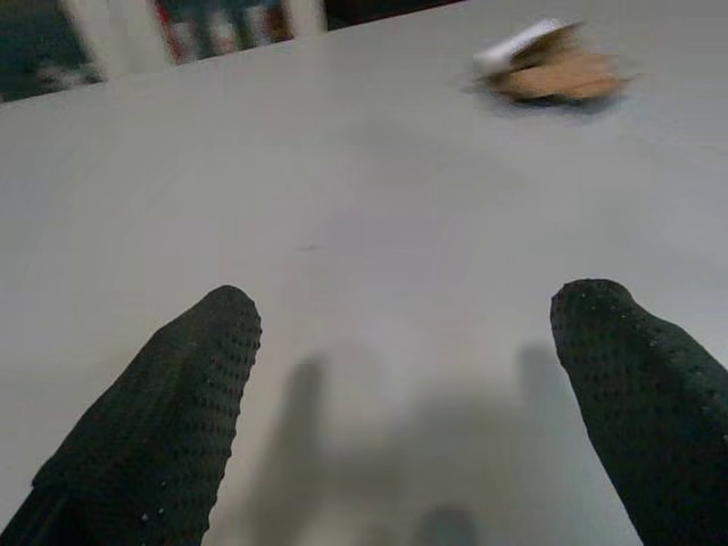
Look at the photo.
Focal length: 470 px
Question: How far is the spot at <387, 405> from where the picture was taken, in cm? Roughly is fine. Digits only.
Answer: 14

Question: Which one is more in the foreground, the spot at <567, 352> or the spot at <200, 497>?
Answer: spot at <200, 497>

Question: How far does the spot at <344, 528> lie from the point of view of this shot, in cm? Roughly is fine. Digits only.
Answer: 12

